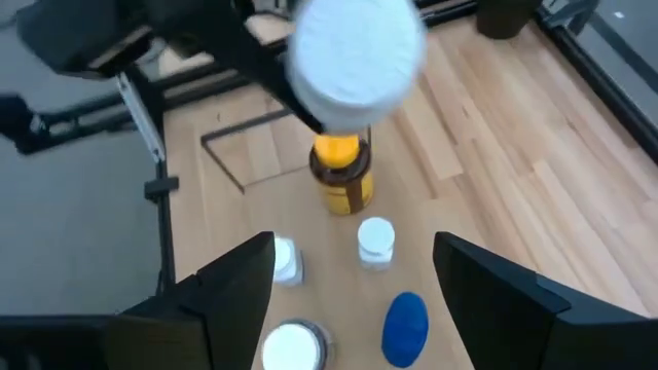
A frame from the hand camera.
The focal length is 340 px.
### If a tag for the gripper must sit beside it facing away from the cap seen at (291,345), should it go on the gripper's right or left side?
right

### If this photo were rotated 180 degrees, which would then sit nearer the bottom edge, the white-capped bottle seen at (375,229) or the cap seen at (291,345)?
the white-capped bottle

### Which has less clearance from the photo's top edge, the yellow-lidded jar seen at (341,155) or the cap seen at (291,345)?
the yellow-lidded jar

